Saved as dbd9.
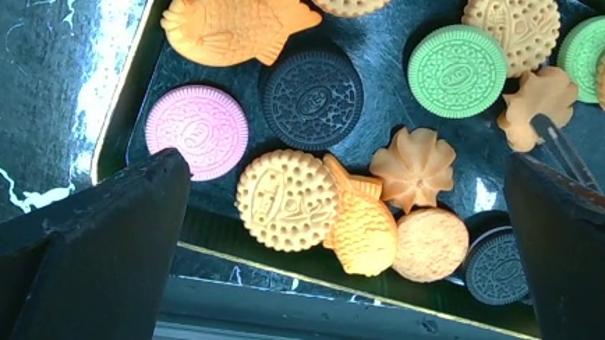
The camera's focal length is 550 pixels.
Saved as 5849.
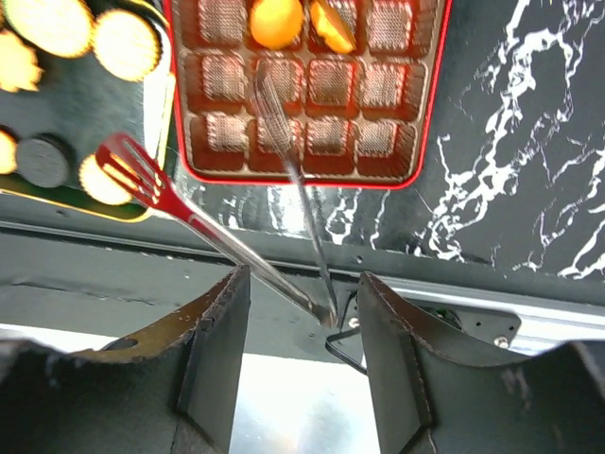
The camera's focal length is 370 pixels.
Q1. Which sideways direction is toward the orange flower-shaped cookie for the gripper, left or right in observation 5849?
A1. left

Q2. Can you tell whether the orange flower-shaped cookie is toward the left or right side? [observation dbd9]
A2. right

